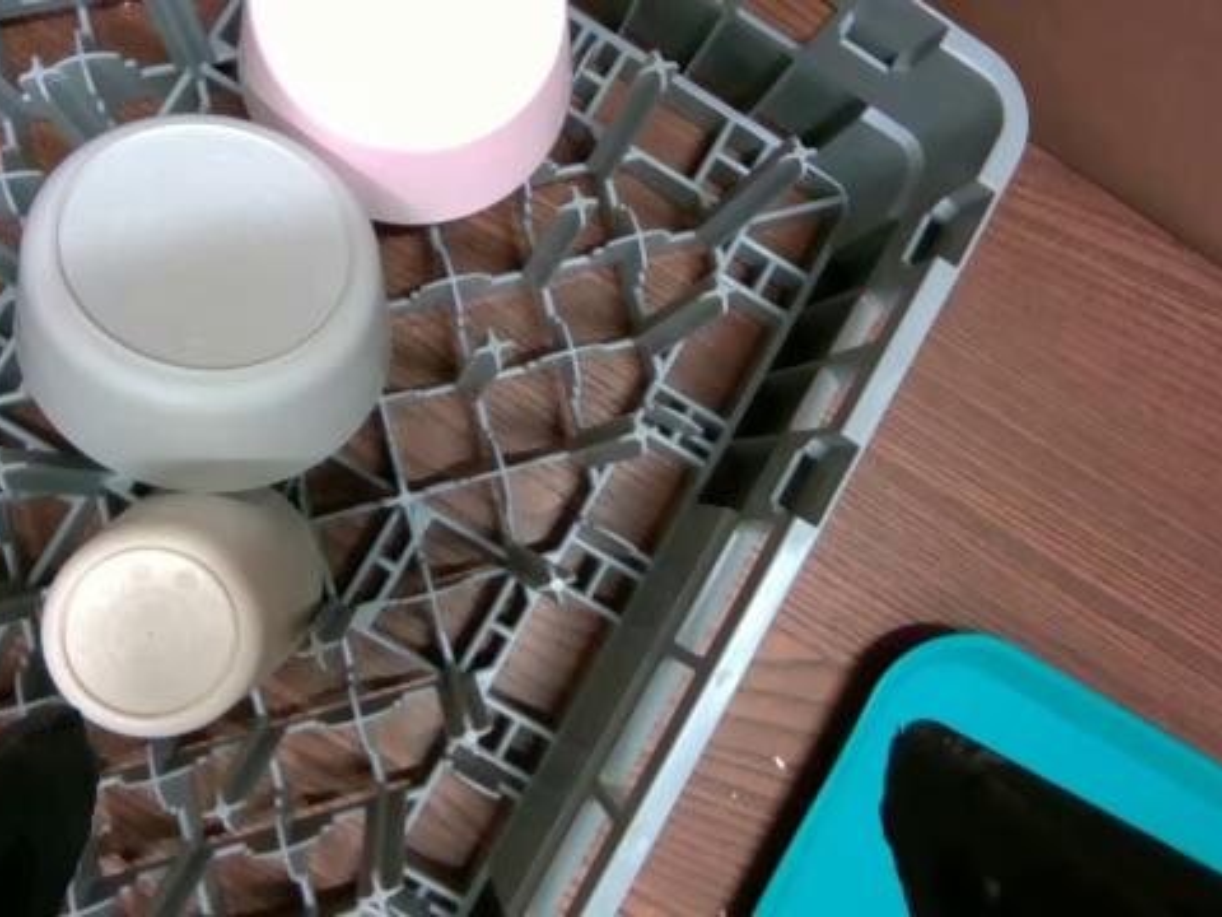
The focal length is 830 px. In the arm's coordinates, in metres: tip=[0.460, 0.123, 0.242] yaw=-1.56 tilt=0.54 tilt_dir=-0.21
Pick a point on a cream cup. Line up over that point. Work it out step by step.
Cream cup: pixel (164, 625)
Spot straight below the gripper: (414, 585)
Gap right in the picture ≈ -0.070 m
Gap up in the picture ≈ -0.002 m
Picture right, in the arm's axes = (cos(yaw), sin(yaw)) = (cos(-1.56), sin(-1.56)) = (0.011, -1.000)
Picture up, in the arm's axes = (-sin(yaw), cos(yaw)) = (1.000, 0.011)
Move = gap right × picture right + gap up × picture up = -0.070 × (0.011, -1.000) + (-0.002) × (1.000, 0.011) = (-0.003, 0.070) m
New position = tip + move = (0.460, 0.123) + (-0.003, 0.070) = (0.457, 0.193) m
Length of the move = √((-0.003)² + 0.070²) = 0.070 m
Lined up to begin with (within 0.02 m)? 0.070 ≥ 0.02, so no
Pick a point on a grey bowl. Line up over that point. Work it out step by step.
Grey bowl: pixel (199, 294)
Spot straight below the gripper: (414, 585)
Gap right in the picture ≈ -0.064 m
Gap up in the picture ≈ 0.088 m
Picture right, in the arm's axes = (cos(yaw), sin(yaw)) = (cos(-1.56), sin(-1.56)) = (0.011, -1.000)
Picture up, in the arm's axes = (-sin(yaw), cos(yaw)) = (1.000, 0.011)
Move = gap right × picture right + gap up × picture up = -0.064 × (0.011, -1.000) + 0.088 × (1.000, 0.011) = (0.087, 0.065) m
New position = tip + move = (0.460, 0.123) + (0.087, 0.065) = (0.547, 0.188) m
Length of the move = √(0.087² + 0.065²) = 0.109 m
Lined up to begin with (within 0.02 m)? 0.109 ≥ 0.02, so no
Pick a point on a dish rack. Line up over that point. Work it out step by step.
Dish rack: pixel (747, 434)
Spot straight below the gripper: (414, 585)
Gap right in the picture ≈ 0.130 m
Gap up in the picture ≈ 0.061 m
Picture right, in the arm's axes = (cos(yaw), sin(yaw)) = (cos(-1.56), sin(-1.56)) = (0.011, -1.000)
Picture up, in the arm's axes = (-sin(yaw), cos(yaw)) = (1.000, 0.011)
Move = gap right × picture right + gap up × picture up = 0.130 × (0.011, -1.000) + 0.061 × (1.000, 0.011) = (0.062, -0.129) m
New position = tip + move = (0.460, 0.123) + (0.062, -0.129) = (0.522, -0.006) m
Length of the move = √(0.062² + (-0.129)²) = 0.143 m
Lined up to begin with (within 0.02 m)? 0.143 ≥ 0.02, so no
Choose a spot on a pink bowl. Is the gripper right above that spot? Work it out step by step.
Pink bowl: pixel (408, 90)
Spot straight below the gripper: (414, 585)
Gap right in the picture ≈ -0.007 m
Gap up in the picture ≈ 0.158 m
Picture right, in the arm's axes = (cos(yaw), sin(yaw)) = (cos(-1.56), sin(-1.56)) = (0.011, -1.000)
Picture up, in the arm's axes = (-sin(yaw), cos(yaw)) = (1.000, 0.011)
Move = gap right × picture right + gap up × picture up = -0.007 × (0.011, -1.000) + 0.158 × (1.000, 0.011) = (0.158, 0.009) m
New position = tip + move = (0.460, 0.123) + (0.158, 0.009) = (0.618, 0.132) m
Length of the move = √(0.158² + 0.009²) = 0.158 m
Lined up (within 0.02 m)? 0.158 ≥ 0.02, so no
